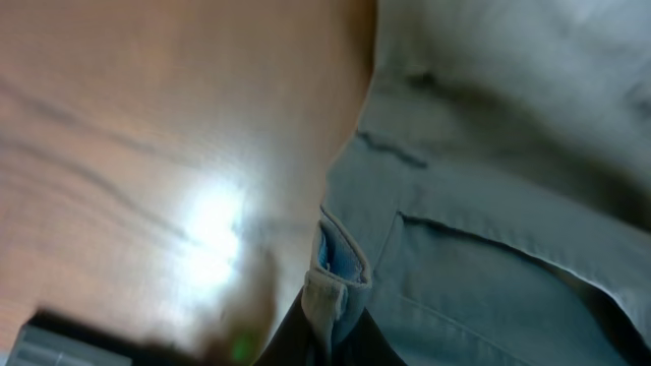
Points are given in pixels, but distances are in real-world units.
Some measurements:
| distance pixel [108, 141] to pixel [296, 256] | 8 in. |
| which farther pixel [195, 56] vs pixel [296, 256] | Pixel [296, 256]. |
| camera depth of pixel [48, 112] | 11 in. |
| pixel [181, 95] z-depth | 11 in. |
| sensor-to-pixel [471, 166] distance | 12 in. |
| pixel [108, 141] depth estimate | 12 in. |
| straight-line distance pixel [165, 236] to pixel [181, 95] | 5 in. |
